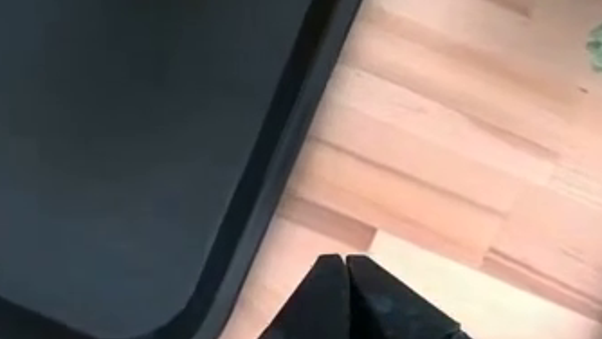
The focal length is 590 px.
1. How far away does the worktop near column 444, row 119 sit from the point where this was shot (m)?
Close to 0.268 metres.
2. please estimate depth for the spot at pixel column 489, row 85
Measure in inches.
10.4 inches or so.
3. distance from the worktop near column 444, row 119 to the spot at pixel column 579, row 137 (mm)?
Close to 60 millimetres.
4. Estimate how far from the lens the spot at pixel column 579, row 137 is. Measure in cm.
26.2 centimetres, roughly.
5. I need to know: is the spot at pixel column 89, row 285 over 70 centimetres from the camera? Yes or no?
no
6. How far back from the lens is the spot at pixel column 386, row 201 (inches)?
That's 10.7 inches.
